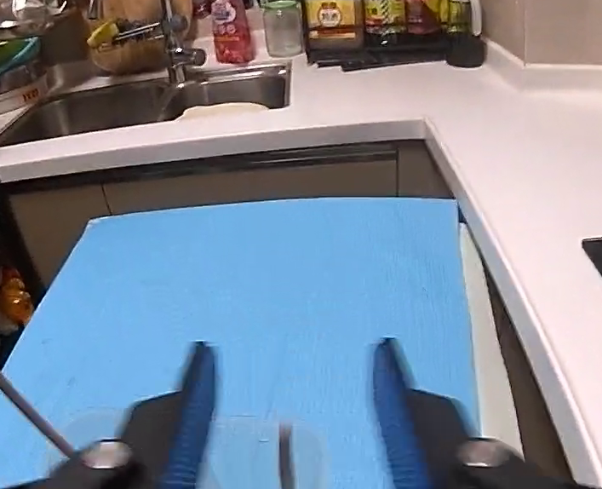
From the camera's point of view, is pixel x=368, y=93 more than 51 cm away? Yes
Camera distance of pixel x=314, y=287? 57.8 cm
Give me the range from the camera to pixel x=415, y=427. 9.0 cm
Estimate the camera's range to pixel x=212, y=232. 69.2 cm
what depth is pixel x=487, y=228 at 56.1 cm
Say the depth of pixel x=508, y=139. 74.6 cm
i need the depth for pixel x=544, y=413 41.2 cm
